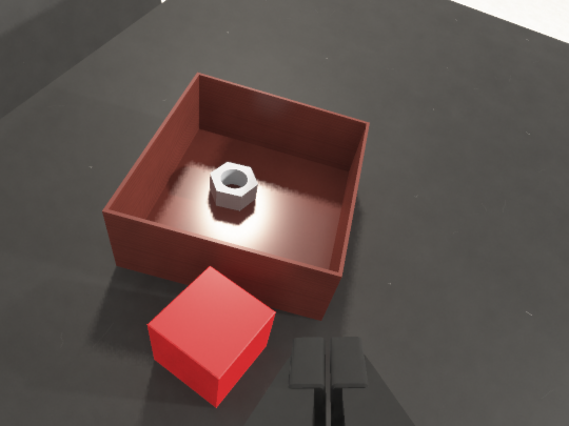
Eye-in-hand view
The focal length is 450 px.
<question>what is distance of the block at <211, 335> to the camera
No need to be exact.</question>
<answer>About 28 centimetres</answer>
<question>what is distance of the bin at <282, 208> to the camera
No need to be exact.</question>
<answer>About 43 centimetres</answer>
<question>what is distance of the surface at <207, 373> to the camera
No need to be exact.</question>
<answer>About 27 centimetres</answer>
<question>what is distance of the nut at <236, 178> to the camera
No need to be exact.</question>
<answer>About 43 centimetres</answer>
<question>what is distance of the surface at <340, 271> to the camera
No need to be exact.</question>
<answer>About 31 centimetres</answer>
<question>what is distance of the surface at <466, 250> to the camera
No need to be exact.</question>
<answer>About 43 centimetres</answer>
<question>In terms of distance to the camera, which is greater: the surface at <427, 292> or the surface at <15, 61>?</question>
<answer>The surface at <15, 61></answer>
<question>Need the farther of the surface at <11, 125> and the surface at <507, 317> from the camera.</question>
<answer>The surface at <11, 125></answer>
